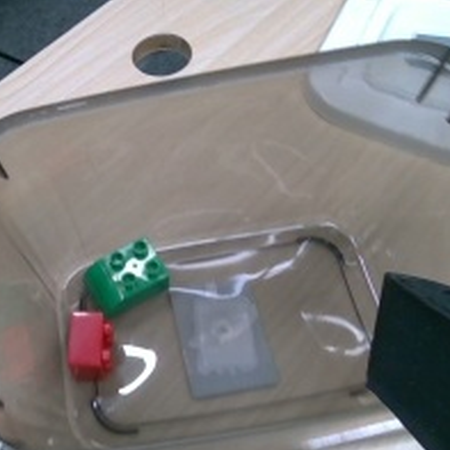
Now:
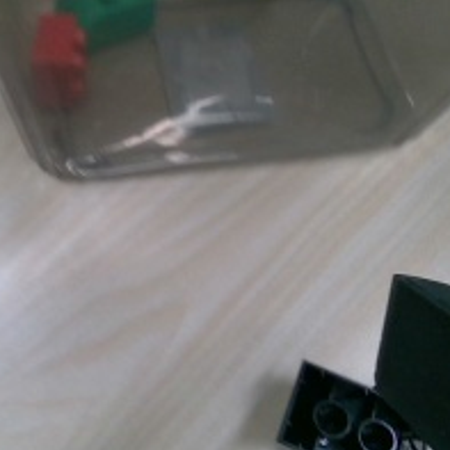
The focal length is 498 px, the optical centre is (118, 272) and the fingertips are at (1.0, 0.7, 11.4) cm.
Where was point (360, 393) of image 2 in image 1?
out of view
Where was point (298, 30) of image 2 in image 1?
[295, 285]
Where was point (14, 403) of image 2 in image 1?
out of view
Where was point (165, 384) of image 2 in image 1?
out of view
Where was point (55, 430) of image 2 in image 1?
out of view
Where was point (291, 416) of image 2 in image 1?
out of view
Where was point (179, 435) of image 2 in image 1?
out of view
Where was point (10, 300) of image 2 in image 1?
out of view
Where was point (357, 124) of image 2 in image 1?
[353, 379]
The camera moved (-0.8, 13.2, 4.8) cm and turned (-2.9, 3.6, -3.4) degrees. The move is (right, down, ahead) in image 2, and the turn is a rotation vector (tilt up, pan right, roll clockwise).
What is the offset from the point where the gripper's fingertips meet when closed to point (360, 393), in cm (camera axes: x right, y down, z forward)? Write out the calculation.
Same point in image 1: out of view, so can't triangulate
Depth by eye ≈ 17.9 cm
Right of the camera = (x - centre x) · depth / focal length = (360 - 118) · 17.9 / 498 = 8.7 cm
Down from the camera = (y - centre y) · depth / focal length = (393 - 272) · 17.9 / 498 = 4.3 cm
From the fingertips = (right, down, depth) - fingertips = (8.7, 4.3, 17.9) - (1.0, 0.7, 11.4) = (7.7, 3.6, 6.5) cm
Between the fingers? no
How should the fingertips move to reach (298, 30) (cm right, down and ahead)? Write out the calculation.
Same point in image 1: (295, 285)
Lens distortion: small
With the camera's turn undone = (295, 285) rotated by (2.9, -3.6, 3.4) degrees = (260, 269)
Disparity in y = 269 - 30 = 239 px
Pixels from centre = 269 - 272 = -3 px
Depth = (focal length · move down - pixels from centre · move ahead) / disparity = (498 · 13.2 - (-3) · 4.8) / 239 = (6573.6 - (-14.4)) / 239 = 6588 / 239 = 27.6 cm
Right of the camera = (x - centre x) · depth / focal length = (298 - 118) · 27.6 / 498 = 10.0 cm
Down from the camera = (y - centre y) · depth / focal length = (30 - 272) · 27.6 / 498 = -13.4 cm
From the fingertips = (right, down, depth) - fingertips = (10.0, -13.4, 27.6) - (1.0, 0.7, 11.4) = (9.0, -14.1, 16.2) cm
Between the fingers? no
